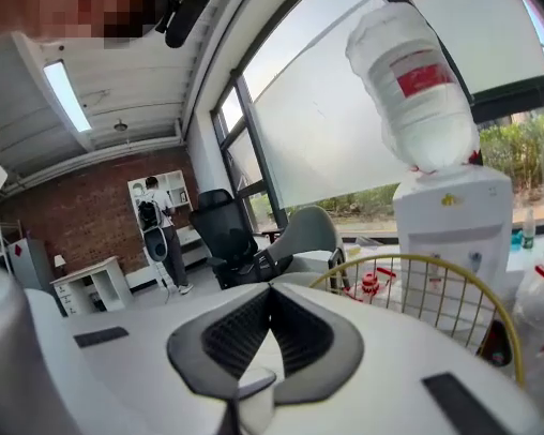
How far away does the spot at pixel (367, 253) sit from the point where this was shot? 91 cm
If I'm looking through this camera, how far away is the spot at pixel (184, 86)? 178 cm
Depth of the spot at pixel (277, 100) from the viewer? 132 cm
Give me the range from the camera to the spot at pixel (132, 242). 248 cm
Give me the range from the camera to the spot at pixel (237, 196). 255 cm
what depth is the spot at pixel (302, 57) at 94 cm
